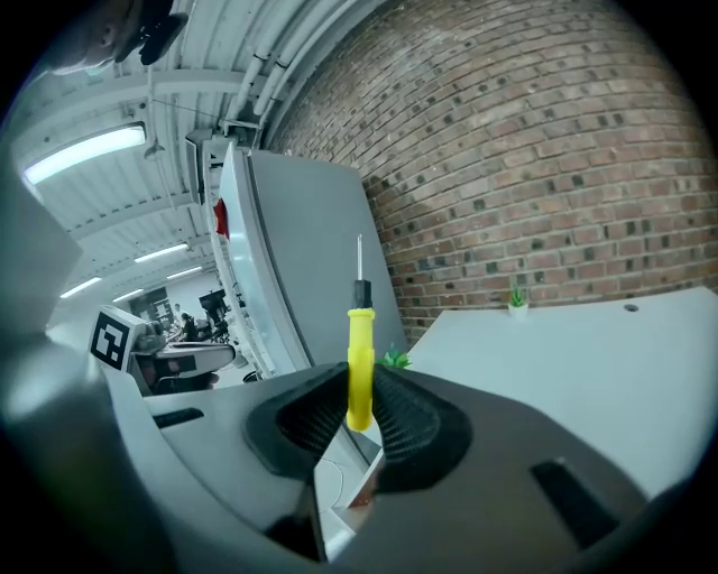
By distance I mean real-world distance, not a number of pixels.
How much distance lies between the spot at (229, 375) and the spot at (497, 232), point to point?
Measured point to point, the spot at (229, 375) and the spot at (497, 232) are 349.4 cm apart.
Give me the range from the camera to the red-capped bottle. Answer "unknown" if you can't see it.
unknown
